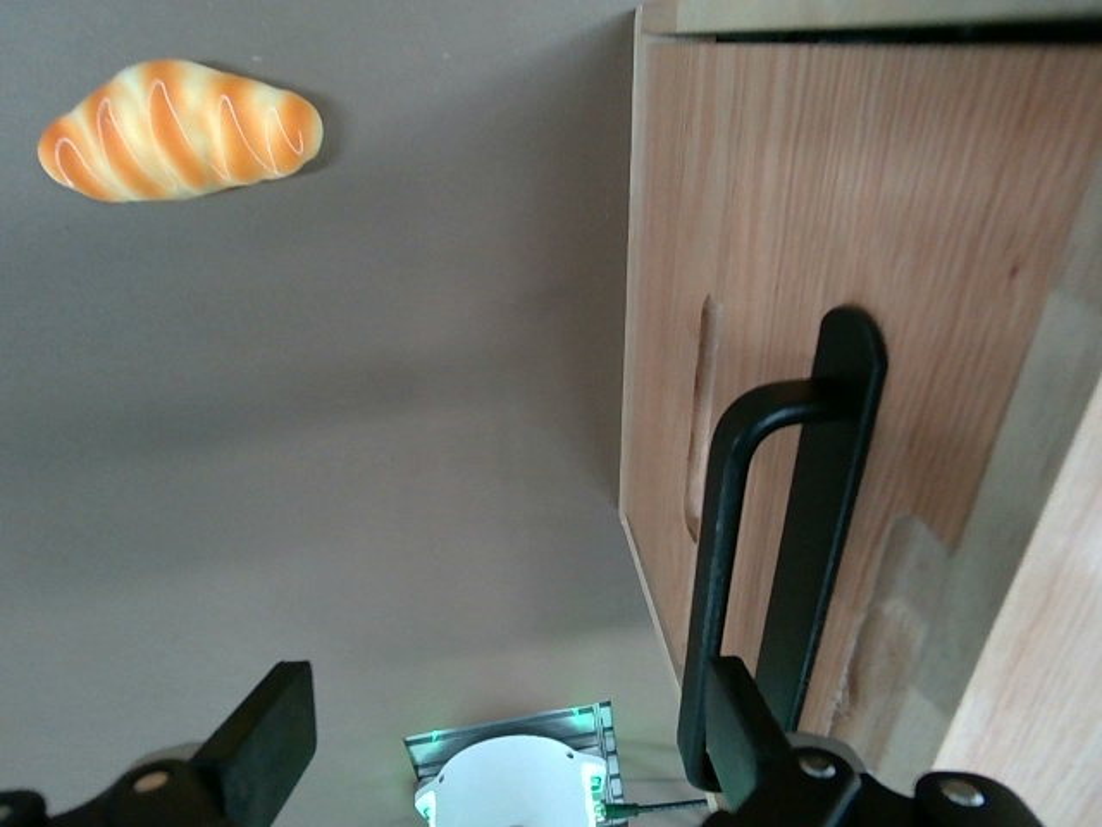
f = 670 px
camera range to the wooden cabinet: 5.2 inches
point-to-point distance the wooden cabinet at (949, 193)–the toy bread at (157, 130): 13.6 inches
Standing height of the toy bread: 1.4 inches
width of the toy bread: 2.5 inches
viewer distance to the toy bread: 12.7 inches
